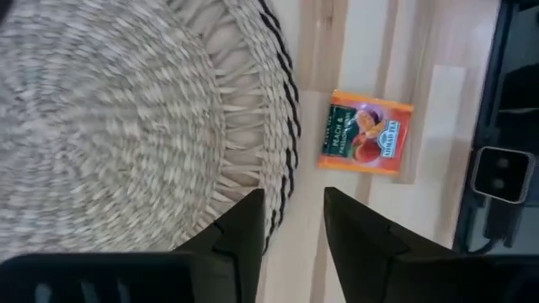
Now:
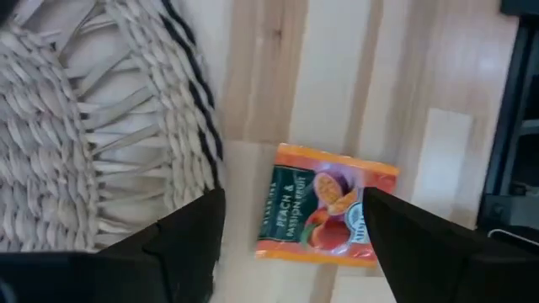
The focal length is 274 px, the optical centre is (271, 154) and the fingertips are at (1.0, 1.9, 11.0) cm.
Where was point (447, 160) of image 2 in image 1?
[447, 103]
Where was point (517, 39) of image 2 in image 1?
[500, 10]
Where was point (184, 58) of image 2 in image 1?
[274, 38]
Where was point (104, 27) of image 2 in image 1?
[228, 22]
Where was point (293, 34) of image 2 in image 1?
[339, 18]
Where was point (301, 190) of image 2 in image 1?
[348, 121]
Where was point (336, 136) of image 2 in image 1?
[369, 83]
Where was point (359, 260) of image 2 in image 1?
[387, 170]
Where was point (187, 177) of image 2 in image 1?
[277, 113]
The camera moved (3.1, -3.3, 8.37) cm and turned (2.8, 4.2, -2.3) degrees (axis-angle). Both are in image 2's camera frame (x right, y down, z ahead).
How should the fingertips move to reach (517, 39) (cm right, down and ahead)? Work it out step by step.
In image 1: (500, 10)
Lens distortion: small
With the camera's turn undone = (500, 10) rotated by (-2.8, -4.2, 2.3) degrees = (468, 42)
Disparity in x = 468 − 517 = -49 px
Pixels from centre = 468 − 271 = 197 px
Depth = (focal length × move right − pixels from centre × move ahead) / disparity = (274 × 3.1 − 197 × 8.37) / (-49) = (849.4 − 1648.89) / (-49) = -799.49 / (-49) = 16.3 cm
Right of the camera ≈ 14.9 cm
Down from the camera ≈ -6.9 cm
Offset = (right, down, depth) − fingertips = (14.9, -6.9, 16.3) − (1.0, 1.9, 11.0) = (13.9, -8.8, 5.3) cm
If I closed now, would that point be between the fingertips? no
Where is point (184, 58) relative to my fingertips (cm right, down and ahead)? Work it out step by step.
In image 1: (274, 38)
Lens distortion: small
With the camera's turn undone = (274, 38) rotated by (-2.8, -4.2, 2.3) degrees = (258, 53)
Disparity in x = 258 − 184 = 74 px
Pixels from centre = 258 − 271 = -13 px
Depth = (focal length × move right − pixels from centre × move ahead) / disparity = (274 × 3.1 − (-13) × 8.37) / 74 = (849.4 − (-108.81)) / 74 = 958.21 / 74 = 12.9 cm
Right of the camera = (x − centre x) × depth / focal length = (184 − 271) × 12.9 / 274 = -4.1 cm
Down from the camera = (y − centre y) × depth / focal length = (58 − 154) × 12.9 / 274 = -4.5 cm
Offset = (right, down, depth) − fingertips = (-4.1, -4.5, 12.9) − (1.0, 1.9, 11.0) = (-5.1, -6.4, 1.9) cm
If I closed now, would that point be between the fingertips? no
